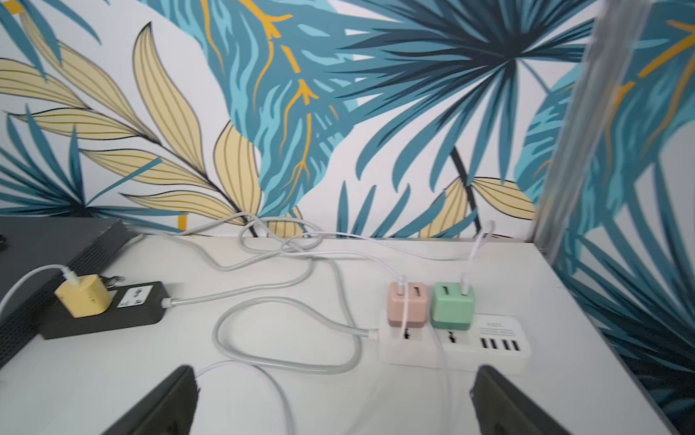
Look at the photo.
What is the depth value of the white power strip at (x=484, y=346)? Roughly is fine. 0.32 m
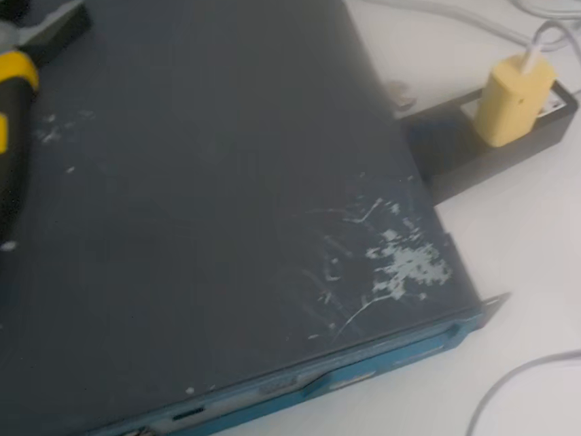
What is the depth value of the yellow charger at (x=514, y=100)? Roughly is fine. 0.26 m
